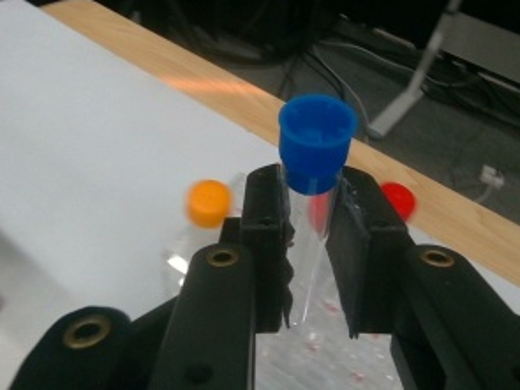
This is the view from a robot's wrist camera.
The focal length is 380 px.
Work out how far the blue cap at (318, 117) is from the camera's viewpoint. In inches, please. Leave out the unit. 2.7
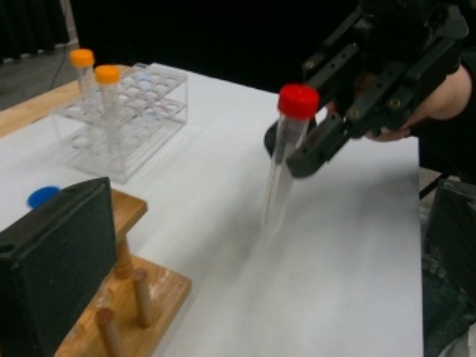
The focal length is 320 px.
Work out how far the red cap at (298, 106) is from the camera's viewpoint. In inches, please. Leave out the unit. 6.6
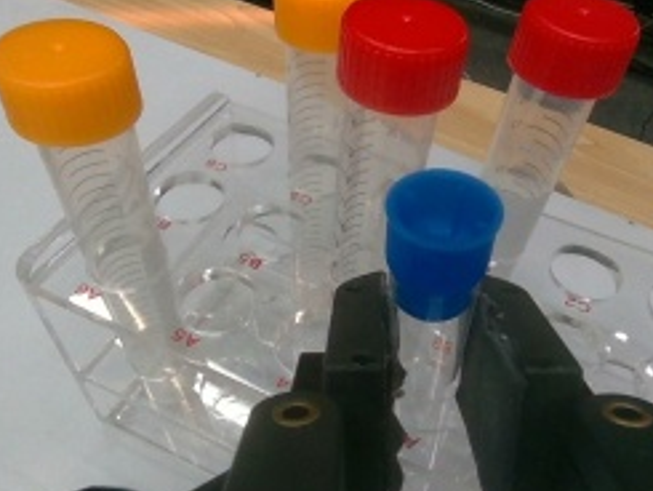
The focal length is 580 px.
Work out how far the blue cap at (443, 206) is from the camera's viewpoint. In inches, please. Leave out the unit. 2.7
